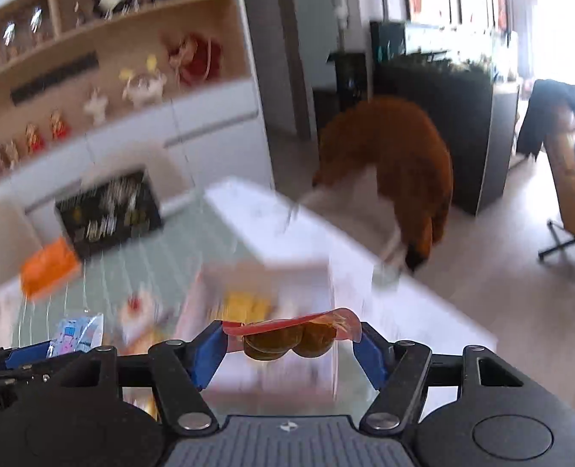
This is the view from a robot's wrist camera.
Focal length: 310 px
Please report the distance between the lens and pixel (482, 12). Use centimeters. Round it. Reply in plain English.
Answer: Pixel (482, 12) sits 232 centimeters from the camera.
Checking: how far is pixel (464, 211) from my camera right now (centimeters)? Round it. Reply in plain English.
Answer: The camera sees pixel (464, 211) at a depth of 196 centimeters.
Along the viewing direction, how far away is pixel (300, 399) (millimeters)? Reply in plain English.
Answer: The z-distance from the camera to pixel (300, 399) is 307 millimeters.
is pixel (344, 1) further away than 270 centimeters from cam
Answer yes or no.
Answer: no
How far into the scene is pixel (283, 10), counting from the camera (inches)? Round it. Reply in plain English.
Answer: The range from the camera to pixel (283, 10) is 104 inches.
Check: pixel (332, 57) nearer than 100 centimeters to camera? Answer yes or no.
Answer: no
